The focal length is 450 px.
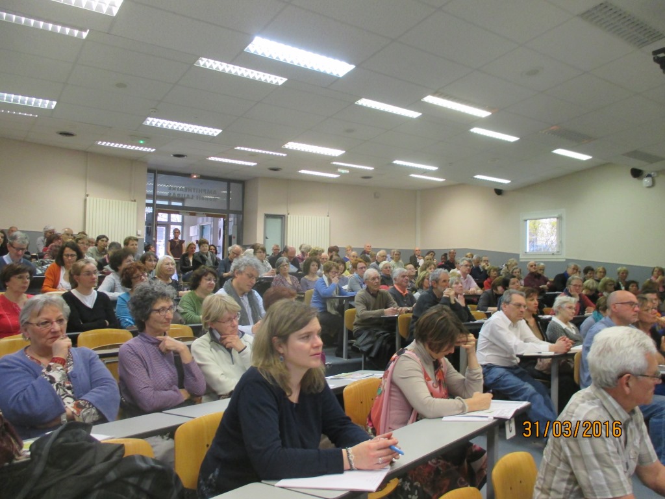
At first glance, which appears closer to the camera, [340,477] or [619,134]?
[340,477]

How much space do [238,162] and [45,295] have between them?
835cm

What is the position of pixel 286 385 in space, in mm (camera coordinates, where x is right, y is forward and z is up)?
(-157, 1549, -466)

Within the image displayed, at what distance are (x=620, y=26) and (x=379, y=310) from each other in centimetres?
350

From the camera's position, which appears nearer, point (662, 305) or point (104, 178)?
point (662, 305)

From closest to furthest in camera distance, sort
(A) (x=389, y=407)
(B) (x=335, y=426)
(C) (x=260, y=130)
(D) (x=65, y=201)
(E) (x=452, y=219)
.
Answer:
1. (B) (x=335, y=426)
2. (A) (x=389, y=407)
3. (C) (x=260, y=130)
4. (D) (x=65, y=201)
5. (E) (x=452, y=219)

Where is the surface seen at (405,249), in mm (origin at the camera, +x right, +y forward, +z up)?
(2311, 14305, -10)

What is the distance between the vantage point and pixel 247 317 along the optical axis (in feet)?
13.2

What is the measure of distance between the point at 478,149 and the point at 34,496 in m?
8.50

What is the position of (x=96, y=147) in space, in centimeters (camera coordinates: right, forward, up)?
(-476, 912, 206)

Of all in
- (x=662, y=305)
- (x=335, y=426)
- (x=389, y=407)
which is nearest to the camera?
(x=335, y=426)

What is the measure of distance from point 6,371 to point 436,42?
4.35 metres

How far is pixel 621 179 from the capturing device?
31.9 ft

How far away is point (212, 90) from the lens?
19.3 feet

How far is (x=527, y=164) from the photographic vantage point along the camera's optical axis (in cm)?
941

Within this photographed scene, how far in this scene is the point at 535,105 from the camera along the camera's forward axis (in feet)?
20.0

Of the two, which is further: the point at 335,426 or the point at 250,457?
the point at 335,426

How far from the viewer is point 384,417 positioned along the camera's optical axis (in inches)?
82.5

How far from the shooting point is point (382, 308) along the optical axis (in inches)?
198

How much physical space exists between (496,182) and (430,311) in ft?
32.3

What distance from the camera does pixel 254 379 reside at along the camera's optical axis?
150 cm

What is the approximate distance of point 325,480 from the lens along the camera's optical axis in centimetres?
134

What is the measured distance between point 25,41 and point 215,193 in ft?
25.2
